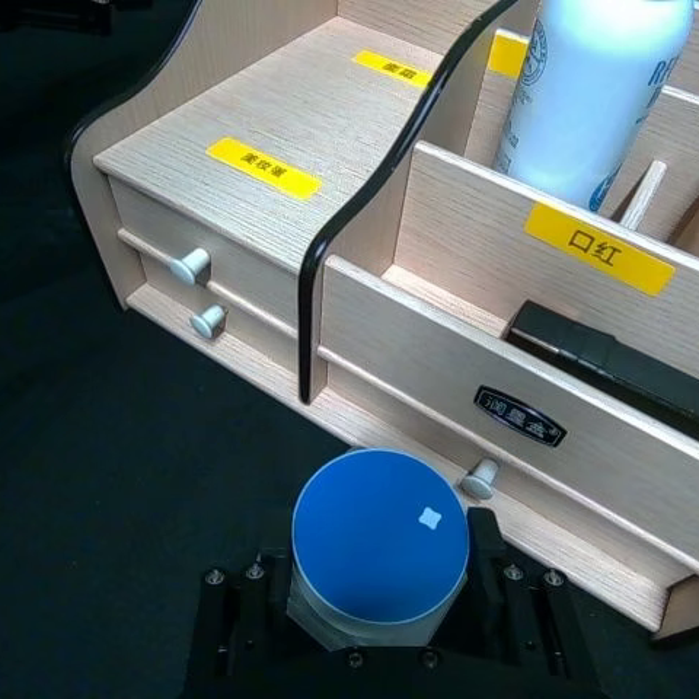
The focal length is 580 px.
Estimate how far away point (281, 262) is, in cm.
19.9
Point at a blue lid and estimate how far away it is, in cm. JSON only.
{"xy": [380, 545], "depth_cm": 16.7}
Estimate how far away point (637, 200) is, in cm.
20.3
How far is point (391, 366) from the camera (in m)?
0.205
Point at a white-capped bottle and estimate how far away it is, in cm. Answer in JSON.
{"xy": [600, 58], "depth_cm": 16.2}
